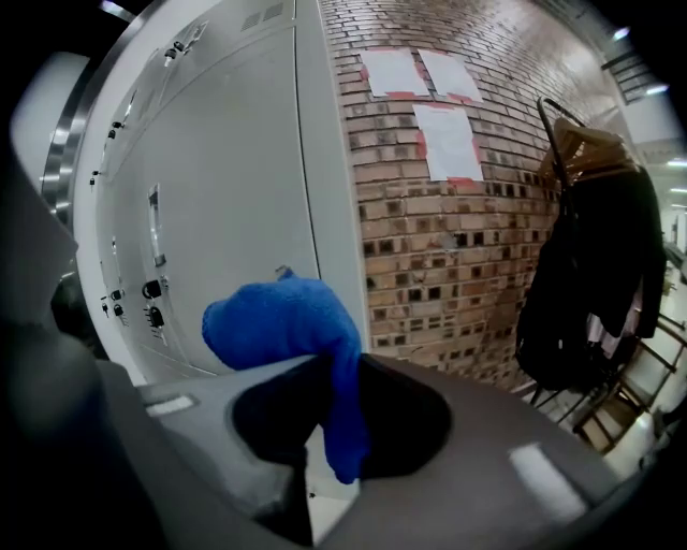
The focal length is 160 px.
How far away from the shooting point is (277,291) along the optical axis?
0.100 m

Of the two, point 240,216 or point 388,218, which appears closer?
point 240,216

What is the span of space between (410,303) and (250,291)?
565 mm

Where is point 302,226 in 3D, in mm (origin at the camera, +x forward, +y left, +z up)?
(117, 32, 36)

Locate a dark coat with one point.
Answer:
(589, 268)

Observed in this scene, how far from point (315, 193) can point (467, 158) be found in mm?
651

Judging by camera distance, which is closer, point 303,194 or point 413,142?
point 303,194

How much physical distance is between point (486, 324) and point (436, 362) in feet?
0.912

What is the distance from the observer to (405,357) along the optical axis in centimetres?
62.4

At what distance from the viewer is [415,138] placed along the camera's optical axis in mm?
425

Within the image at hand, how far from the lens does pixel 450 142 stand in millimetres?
411

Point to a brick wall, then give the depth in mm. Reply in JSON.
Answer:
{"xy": [429, 235], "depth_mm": 501}

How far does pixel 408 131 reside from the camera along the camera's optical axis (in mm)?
422

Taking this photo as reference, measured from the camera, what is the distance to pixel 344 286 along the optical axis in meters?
0.124

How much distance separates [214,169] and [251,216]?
0.230 feet

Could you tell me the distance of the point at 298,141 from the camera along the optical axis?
0.101 meters

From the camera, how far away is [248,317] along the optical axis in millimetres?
95

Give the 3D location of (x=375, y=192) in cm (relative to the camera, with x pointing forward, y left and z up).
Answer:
(48.8, -9.9, 26.4)

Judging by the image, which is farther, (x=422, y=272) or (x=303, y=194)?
(x=422, y=272)
